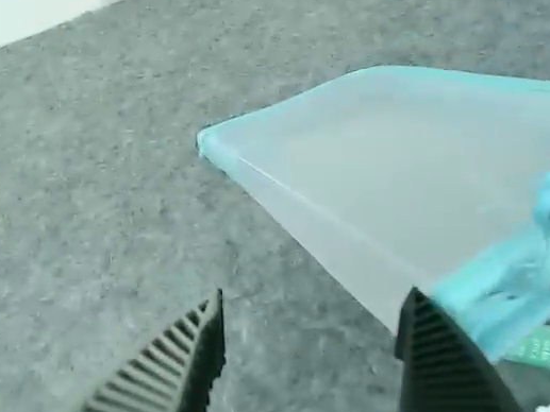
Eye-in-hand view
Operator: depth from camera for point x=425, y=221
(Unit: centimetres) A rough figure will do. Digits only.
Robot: 23
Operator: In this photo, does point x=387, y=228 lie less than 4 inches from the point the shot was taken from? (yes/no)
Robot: no
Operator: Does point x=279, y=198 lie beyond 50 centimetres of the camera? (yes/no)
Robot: no
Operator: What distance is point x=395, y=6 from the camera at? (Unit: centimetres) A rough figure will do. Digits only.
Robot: 32
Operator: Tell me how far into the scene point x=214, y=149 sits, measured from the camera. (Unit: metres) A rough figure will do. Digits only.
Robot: 0.28
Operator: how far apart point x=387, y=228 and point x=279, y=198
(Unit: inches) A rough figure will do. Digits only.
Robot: 2
